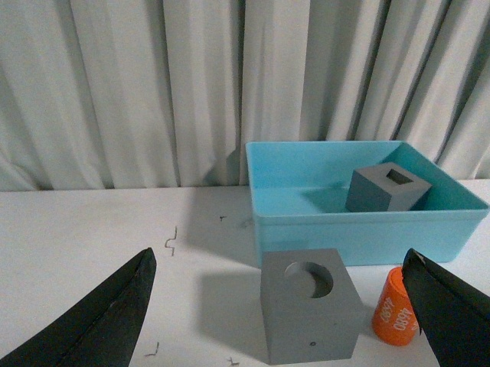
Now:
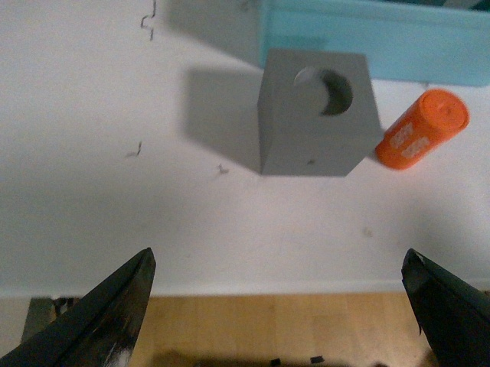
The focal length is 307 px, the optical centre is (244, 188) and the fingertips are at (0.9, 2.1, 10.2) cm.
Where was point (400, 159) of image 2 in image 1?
[395, 333]
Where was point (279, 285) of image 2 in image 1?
out of view
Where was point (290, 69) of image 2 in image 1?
[280, 265]
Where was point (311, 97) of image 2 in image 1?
[300, 285]
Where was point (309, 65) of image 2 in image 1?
[294, 260]
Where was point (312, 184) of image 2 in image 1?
out of view
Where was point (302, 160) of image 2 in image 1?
[304, 342]
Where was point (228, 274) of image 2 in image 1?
out of view
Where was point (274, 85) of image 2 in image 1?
[269, 279]
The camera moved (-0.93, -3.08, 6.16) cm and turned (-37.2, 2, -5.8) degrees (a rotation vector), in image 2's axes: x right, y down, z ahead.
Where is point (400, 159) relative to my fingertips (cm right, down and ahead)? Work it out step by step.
Same point in image 1: (395, 333)
Lens distortion: small
Corrected for the turn = (395, 333) rotated by (37.2, -2, 5.8) degrees = (365, 135)
Parallax in x = 365 − 400 = -35 px
Pixels from centre = 365 − 244 = 121 px
Depth = (focal length × move right − pixels from centre × move ahead) / parallax = (307 × (-0.93) − 121 × 6.16) / (-35) = (-285.51 − 745.36) / (-35) = -1030.87 / (-35) = 29.5 cm
Right of the camera = (x − centre x) × depth / focal length = (400 − 244) × 29.5 / 307 = 15.0 cm
Down from the camera = (y − centre y) × depth / focal length = (159 − 188) × 29.5 / 307 = -2.8 cm
Offset = (right, down, depth) − fingertips = (15.0, -2.8, 29.5) − (0.9, 2.1, 10.2) = (14.1, -4.9, 19.3) cm
Would closing now pinch that exact spot? no
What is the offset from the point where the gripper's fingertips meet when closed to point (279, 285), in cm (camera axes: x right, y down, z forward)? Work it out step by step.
Same point in image 1: out of view, so can't triangulate
Depth by eye ≈ 27.4 cm
Right of the camera = (x − centre x) × depth / focal length = (279 − 244) × 27.4 / 307 = 3.1 cm
Down from the camera = (y − centre y) × depth / focal length = (285 − 188) × 27.4 / 307 = 8.7 cm
Offset = (right, down, depth) − fingertips = (3.1, 8.7, 27.4) − (0.9, 2.1, 10.2) = (2.2, 6.6, 17.2) cm
Would closing now pinch that exact spot? no
